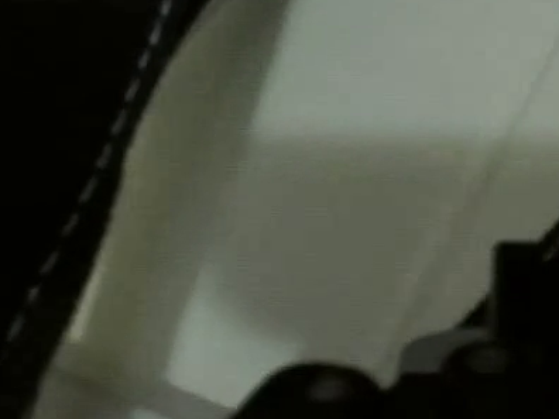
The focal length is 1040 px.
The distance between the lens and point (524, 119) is 25.6 cm.
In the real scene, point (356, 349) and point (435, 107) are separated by 7.0 cm, point to point.
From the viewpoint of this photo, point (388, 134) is 25.3 cm away.
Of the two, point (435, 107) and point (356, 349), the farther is point (435, 107).
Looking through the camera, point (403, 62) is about 26.6 cm away.
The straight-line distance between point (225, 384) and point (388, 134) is 7.4 cm.
